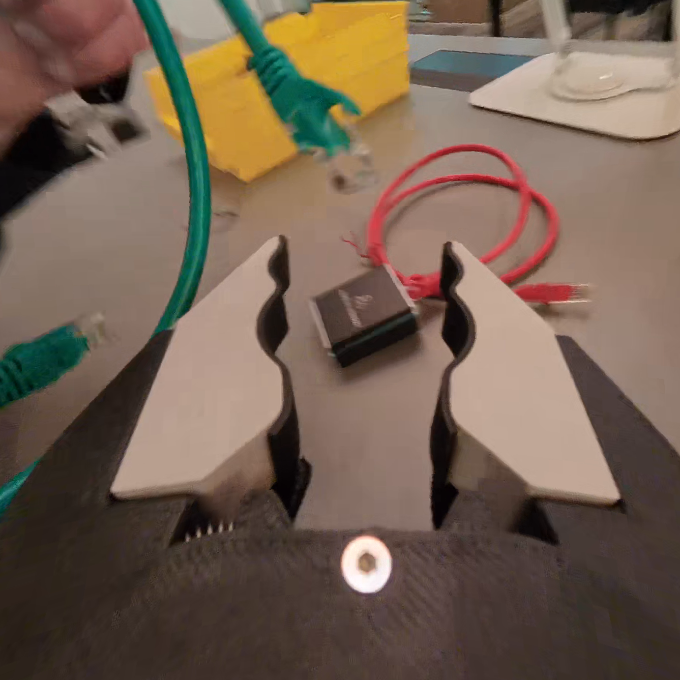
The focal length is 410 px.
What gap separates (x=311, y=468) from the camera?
0.752 feet

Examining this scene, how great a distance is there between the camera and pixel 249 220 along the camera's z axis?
1.362ft

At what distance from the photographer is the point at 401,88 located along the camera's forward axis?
0.50m

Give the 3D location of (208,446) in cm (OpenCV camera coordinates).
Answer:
(-2.1, 1.6, 7.2)

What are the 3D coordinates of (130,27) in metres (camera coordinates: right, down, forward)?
(-0.091, -0.137, 0.166)

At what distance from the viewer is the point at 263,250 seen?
122 millimetres

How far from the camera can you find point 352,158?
0.17 metres

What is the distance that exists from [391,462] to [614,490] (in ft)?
0.52

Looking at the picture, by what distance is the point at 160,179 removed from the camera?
54.8cm

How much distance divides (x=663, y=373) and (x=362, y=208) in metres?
0.26

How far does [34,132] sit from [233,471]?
259 millimetres

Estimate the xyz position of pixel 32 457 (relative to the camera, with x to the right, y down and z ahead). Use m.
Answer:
(-0.199, 0.072, 0.295)

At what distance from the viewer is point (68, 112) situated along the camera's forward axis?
1.11 m

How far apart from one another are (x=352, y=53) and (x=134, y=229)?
32.3 cm

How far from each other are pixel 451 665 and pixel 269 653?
19mm

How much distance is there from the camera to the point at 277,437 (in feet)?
0.24

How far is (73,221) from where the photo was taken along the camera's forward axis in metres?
0.53
